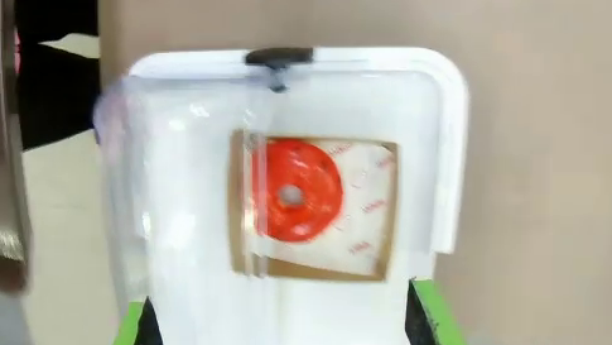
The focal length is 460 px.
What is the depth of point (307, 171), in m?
0.38
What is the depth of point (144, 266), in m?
0.46
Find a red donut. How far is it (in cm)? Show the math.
Location: (302, 197)
Edges: (297, 139), (297, 242)
Span in the image = 242 − 139 = 103 px
True span ≈ 9.1 cm
Distance = focal length × true span ÷ span in the image = 460 × 9.1 ÷ 103 = 40.6 cm
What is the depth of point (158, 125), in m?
0.43
